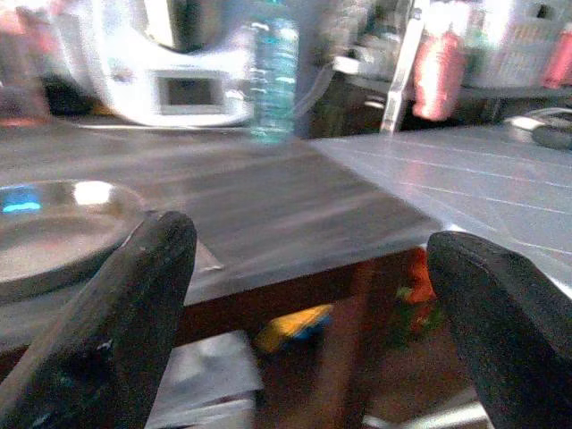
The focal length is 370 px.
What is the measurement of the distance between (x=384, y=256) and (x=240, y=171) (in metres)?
0.230

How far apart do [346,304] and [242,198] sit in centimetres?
18.2

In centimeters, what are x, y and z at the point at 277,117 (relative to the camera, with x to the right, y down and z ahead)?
(-1.7, -16.1, 60.8)

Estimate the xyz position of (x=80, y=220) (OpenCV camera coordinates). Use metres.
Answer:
(-0.184, 0.006, 0.322)

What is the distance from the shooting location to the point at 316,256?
0.326 metres

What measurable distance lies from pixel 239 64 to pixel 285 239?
17.99 inches

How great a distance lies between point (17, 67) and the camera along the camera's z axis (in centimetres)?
60.5

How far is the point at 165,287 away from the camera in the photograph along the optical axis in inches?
3.06

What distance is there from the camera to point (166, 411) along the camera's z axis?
0.677 m

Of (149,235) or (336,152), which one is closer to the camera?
(149,235)

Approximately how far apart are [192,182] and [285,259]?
0.193 metres

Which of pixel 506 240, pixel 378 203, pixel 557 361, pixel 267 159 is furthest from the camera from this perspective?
pixel 267 159

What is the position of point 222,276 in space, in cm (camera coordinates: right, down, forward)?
(-5.3, 5.1, 29.5)

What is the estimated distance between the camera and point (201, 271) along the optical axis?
29.5 centimetres

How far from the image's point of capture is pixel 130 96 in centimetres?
59.9

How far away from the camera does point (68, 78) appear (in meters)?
0.702

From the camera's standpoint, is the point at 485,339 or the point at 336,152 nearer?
the point at 485,339

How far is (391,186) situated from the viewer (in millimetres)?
481

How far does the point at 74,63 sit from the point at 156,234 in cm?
78.3

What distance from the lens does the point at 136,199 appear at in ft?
1.083

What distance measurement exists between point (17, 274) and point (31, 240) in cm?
6.0

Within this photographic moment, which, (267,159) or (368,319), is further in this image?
(267,159)

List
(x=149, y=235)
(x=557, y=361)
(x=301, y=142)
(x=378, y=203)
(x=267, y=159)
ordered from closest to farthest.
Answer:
1. (x=557, y=361)
2. (x=149, y=235)
3. (x=378, y=203)
4. (x=267, y=159)
5. (x=301, y=142)
